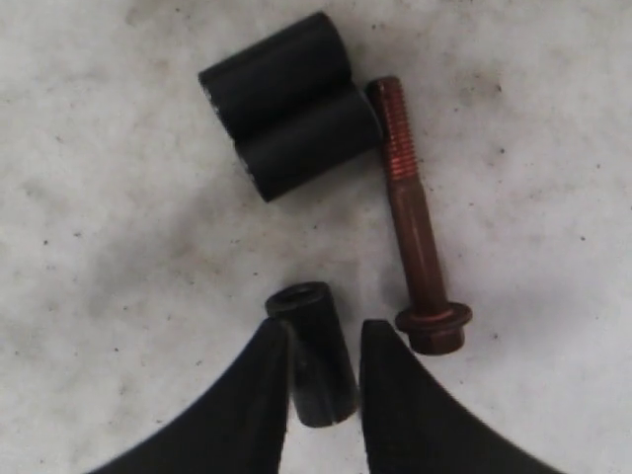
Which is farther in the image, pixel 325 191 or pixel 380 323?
pixel 325 191

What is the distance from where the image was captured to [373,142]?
0.118m

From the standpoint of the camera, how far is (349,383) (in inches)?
4.95

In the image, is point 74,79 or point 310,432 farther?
point 310,432

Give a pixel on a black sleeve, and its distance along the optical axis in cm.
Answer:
(314,360), 12.0 cm

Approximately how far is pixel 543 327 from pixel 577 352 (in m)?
0.014

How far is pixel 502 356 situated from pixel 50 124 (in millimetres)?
139

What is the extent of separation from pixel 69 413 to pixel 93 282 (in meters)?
0.037

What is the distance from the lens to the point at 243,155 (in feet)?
0.369

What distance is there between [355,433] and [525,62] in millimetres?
115

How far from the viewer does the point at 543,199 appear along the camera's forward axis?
0.140 m

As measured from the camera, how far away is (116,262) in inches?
5.05

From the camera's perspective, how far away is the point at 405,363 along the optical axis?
0.092 m

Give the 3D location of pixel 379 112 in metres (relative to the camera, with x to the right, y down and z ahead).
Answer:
(0.016, -0.026, 0.125)

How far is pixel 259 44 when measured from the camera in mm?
113

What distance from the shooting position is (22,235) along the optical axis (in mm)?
125

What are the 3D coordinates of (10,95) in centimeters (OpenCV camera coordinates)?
(-7.5, -2.9, 12.0)

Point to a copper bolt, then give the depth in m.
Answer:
[415, 227], 0.127 m
